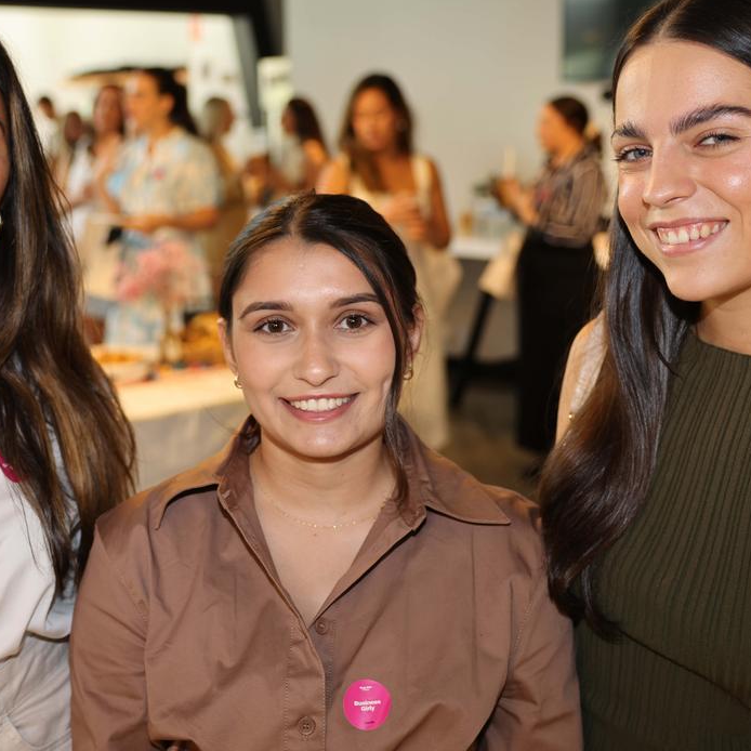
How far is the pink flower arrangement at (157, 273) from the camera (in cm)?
364.1
